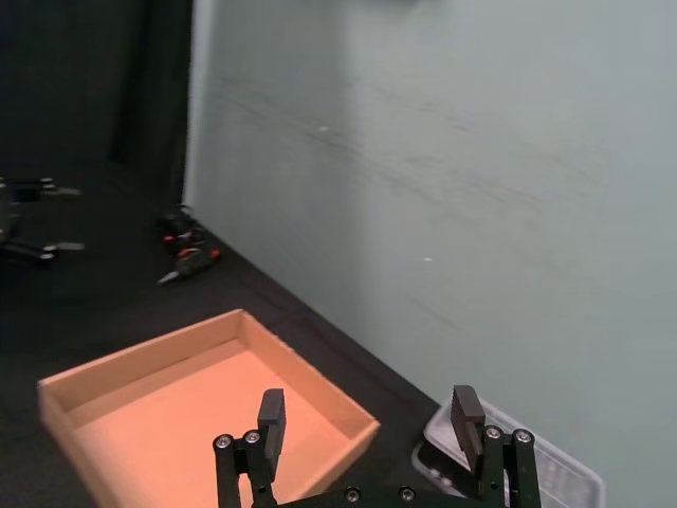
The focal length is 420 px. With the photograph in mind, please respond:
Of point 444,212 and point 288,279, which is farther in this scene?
point 288,279

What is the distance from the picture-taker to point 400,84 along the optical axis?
739 mm

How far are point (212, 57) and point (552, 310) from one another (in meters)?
0.97

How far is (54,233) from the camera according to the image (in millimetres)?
568

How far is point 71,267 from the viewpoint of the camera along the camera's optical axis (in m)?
0.51

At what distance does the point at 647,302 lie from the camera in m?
0.56

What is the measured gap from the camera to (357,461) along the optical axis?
15.32 inches

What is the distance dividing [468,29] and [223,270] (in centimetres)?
53.1

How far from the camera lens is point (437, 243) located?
746mm

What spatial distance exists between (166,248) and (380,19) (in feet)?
1.79

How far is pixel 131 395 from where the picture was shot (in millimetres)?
377

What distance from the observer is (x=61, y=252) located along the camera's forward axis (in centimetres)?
39.2

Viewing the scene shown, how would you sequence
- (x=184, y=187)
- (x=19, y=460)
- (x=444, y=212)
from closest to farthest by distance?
(x=19, y=460), (x=444, y=212), (x=184, y=187)

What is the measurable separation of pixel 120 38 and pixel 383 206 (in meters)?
0.64

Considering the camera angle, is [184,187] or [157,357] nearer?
[157,357]

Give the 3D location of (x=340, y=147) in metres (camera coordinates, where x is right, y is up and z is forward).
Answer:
(0.005, 0.218, 0.846)

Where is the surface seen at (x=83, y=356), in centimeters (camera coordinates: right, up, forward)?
(-24.8, -9.9, 40.2)

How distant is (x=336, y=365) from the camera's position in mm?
499

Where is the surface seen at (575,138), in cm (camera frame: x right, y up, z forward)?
(33.6, 16.5, 58.2)

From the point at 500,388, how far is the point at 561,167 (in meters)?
0.38

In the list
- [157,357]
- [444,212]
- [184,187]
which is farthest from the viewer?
[184,187]

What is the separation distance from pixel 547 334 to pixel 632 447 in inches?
7.51

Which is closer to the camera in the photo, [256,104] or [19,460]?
[19,460]
